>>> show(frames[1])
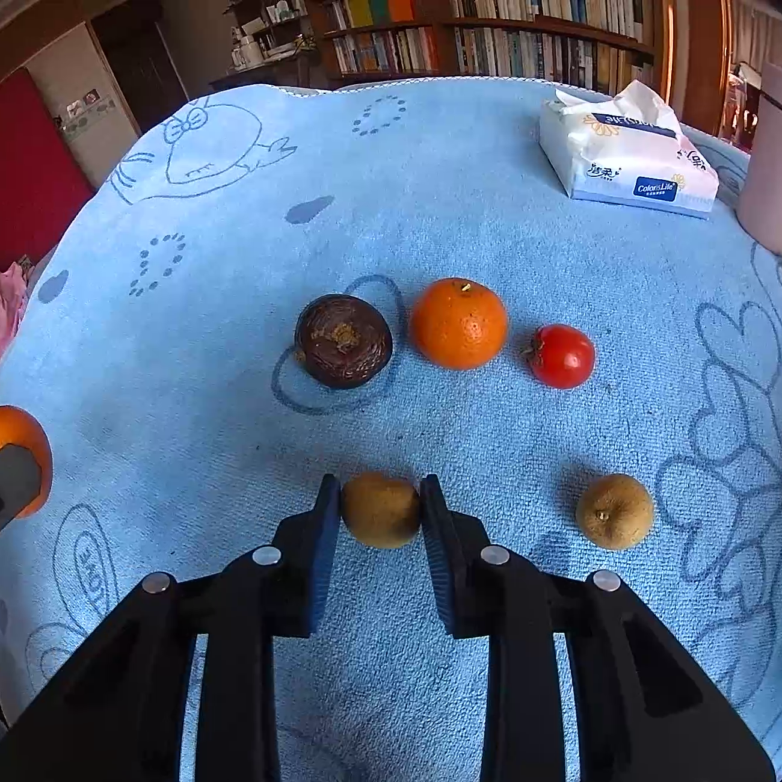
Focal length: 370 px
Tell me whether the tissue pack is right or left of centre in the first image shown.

right

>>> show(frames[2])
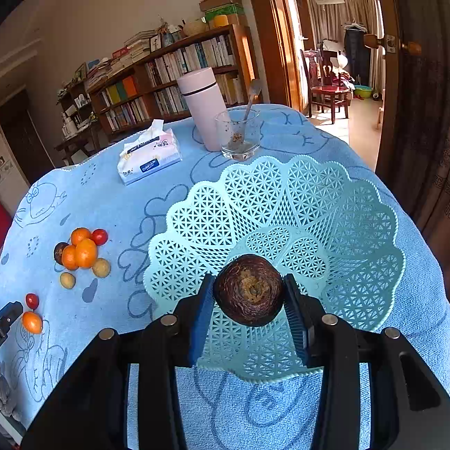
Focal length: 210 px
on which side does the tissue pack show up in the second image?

left

